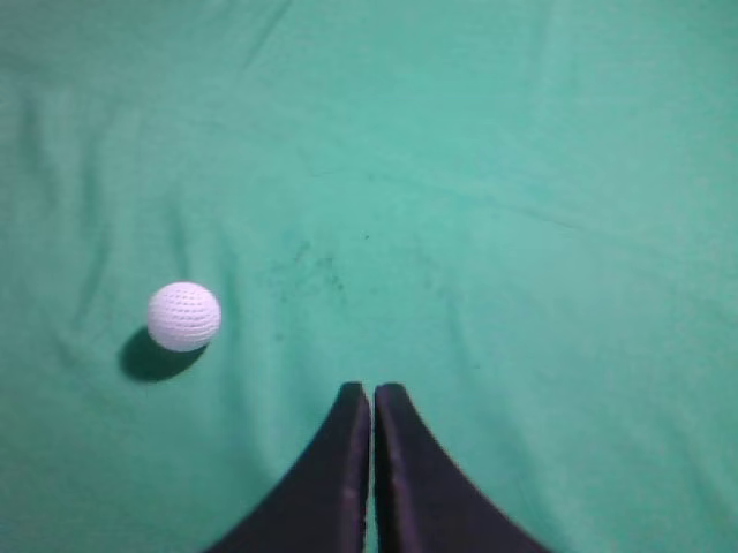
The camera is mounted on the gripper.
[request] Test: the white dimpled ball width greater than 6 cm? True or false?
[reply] False.
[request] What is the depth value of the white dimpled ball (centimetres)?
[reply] 30.2 cm.
